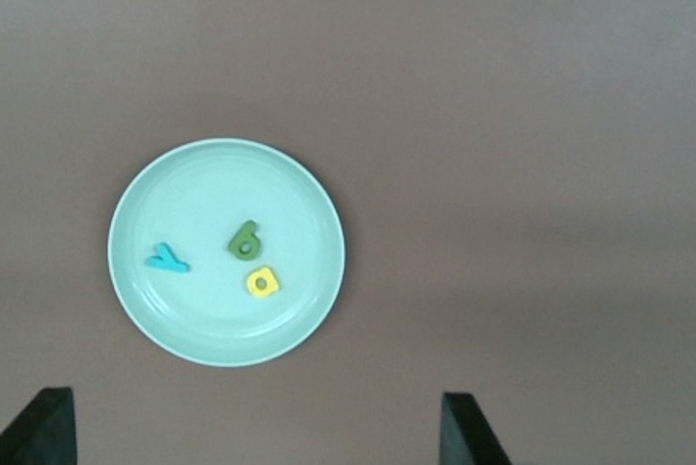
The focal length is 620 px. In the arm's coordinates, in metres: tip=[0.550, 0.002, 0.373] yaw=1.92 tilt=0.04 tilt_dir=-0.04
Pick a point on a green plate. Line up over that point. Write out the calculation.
Green plate: at (301, 195)
Going straight down, the gripper lands at: (293, 184)
Error right in the picture ≈ 0.006 m
Error up in the picture ≈ -0.009 m
Picture right, in the arm's axes = (cos(yaw), sin(yaw)) = (cos(1.92), sin(1.92)) = (-0.342, 0.940)
Picture up, in the arm's axes = (-sin(yaw), cos(yaw)) = (-0.940, -0.342)
Move = error right × picture right + error up × picture up = 0.006 × (-0.342, 0.940) + (-0.009) × (-0.940, -0.342) = (0.006, 0.009) m
Target = tip + move = (0.550, 0.002) + (0.006, 0.009) = (0.556, 0.011) m
Length of the move = √(0.006² + 0.009²) = 0.011 m
Lined up before moving (within 0.02 m)? 0.011 < 0.02, so yes
